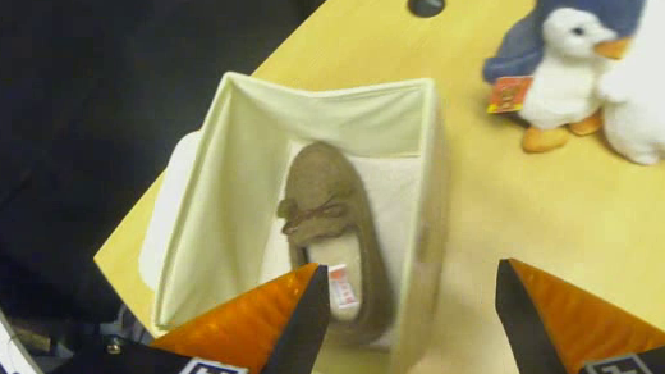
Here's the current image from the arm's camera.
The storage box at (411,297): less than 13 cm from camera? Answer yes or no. No
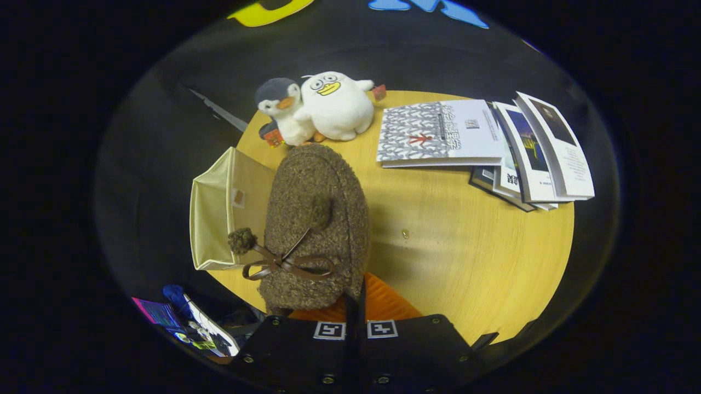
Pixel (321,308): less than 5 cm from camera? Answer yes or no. No
